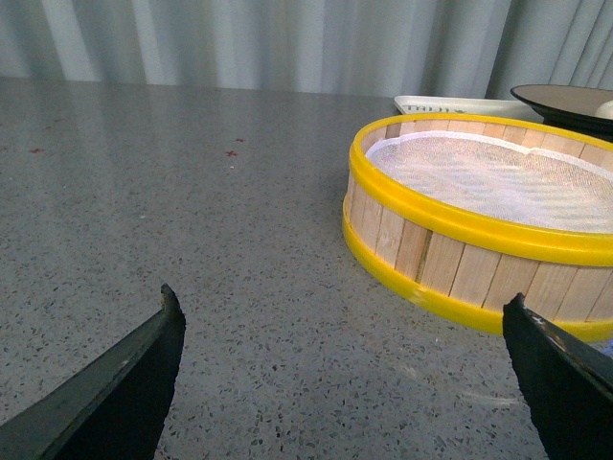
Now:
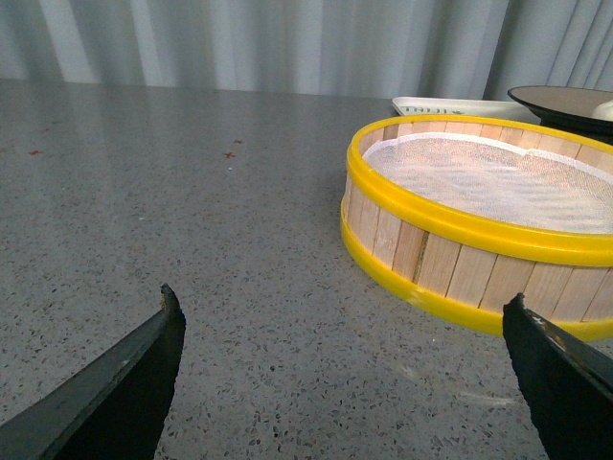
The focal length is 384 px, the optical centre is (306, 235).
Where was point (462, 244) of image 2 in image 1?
[465, 244]
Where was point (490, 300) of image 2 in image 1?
[494, 300]
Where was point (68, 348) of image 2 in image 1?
[69, 347]
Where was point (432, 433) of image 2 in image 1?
[435, 434]
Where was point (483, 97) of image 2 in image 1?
[485, 96]
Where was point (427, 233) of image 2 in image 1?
[430, 232]
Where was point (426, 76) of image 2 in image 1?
[428, 75]
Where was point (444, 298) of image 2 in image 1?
[447, 297]
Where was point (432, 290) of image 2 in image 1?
[435, 290]
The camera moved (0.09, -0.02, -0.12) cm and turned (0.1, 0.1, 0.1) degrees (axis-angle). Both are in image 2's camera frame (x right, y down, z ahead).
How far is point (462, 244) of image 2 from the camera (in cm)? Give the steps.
Same point in image 1: (465, 244)
Lens distortion: small
With the camera's turn undone = (465, 244) rotated by (-0.1, -0.1, -0.1) degrees = (464, 244)
Shift in x = 464 − 462 = 2 px, too small to triangulate
Depth ≈ 19.5 cm
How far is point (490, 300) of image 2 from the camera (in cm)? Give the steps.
Same point in image 1: (494, 300)
Lens distortion: small
With the camera's turn undone = (494, 300) rotated by (-0.1, -0.1, -0.1) degrees = (493, 300)
Shift in x = 493 − 490 = 3 px, too small to triangulate
Depth ≈ 20.2 cm
